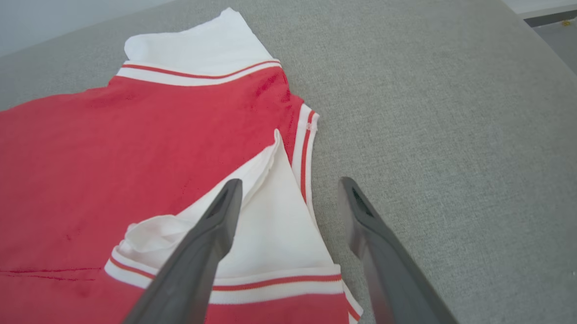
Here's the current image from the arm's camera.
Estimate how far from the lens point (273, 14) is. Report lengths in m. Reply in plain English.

The scene depth at point (273, 14) is 0.275 m.

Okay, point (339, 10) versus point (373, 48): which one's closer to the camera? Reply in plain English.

In this photo, of point (339, 10) and point (373, 48), the one closer to the camera is point (373, 48).

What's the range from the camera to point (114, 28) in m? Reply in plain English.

From the lens, point (114, 28) is about 0.313 m away.

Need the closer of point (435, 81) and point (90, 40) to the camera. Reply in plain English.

When point (435, 81) and point (90, 40) are compared by distance to the camera, the closer is point (435, 81).

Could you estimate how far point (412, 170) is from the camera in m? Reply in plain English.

The camera is separated from point (412, 170) by 0.174 m.

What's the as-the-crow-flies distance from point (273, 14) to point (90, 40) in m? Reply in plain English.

Measured point to point, point (273, 14) and point (90, 40) are 0.233 m apart.

